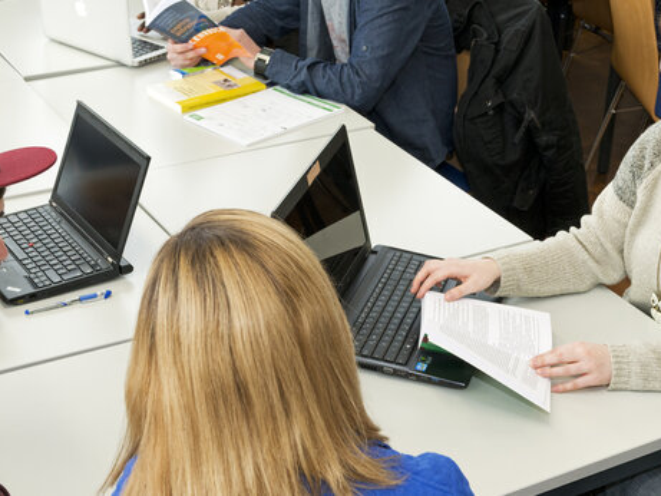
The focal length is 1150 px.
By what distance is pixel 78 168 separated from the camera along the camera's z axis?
81.0 inches

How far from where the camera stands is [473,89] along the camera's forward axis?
268cm

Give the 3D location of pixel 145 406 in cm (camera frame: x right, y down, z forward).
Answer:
(-17, 15, 106)

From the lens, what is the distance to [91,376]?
1663 millimetres

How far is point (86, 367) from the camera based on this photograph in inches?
66.2

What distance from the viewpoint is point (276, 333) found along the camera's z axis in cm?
101

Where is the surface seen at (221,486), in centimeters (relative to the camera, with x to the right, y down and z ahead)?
(-10, 21, 103)

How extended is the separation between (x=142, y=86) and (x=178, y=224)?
0.80 metres

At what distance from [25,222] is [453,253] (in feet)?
2.50

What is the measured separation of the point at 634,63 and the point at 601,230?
148 cm

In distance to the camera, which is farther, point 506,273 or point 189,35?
point 189,35

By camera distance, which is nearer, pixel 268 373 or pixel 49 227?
pixel 268 373

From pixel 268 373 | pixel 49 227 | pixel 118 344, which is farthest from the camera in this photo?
pixel 49 227

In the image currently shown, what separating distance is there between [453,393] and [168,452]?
63 centimetres

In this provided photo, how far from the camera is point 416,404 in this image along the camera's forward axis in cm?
157

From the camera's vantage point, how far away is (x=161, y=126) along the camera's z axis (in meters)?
2.57

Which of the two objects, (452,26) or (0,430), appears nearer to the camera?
(0,430)

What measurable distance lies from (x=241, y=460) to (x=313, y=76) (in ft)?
5.81

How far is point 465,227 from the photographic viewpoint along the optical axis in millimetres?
2098

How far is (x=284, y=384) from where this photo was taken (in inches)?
40.2

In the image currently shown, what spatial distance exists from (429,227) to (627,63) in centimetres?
153

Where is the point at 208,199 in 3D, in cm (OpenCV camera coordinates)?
(-23, -9, 221)

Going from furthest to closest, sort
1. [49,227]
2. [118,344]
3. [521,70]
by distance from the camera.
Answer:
[521,70], [49,227], [118,344]
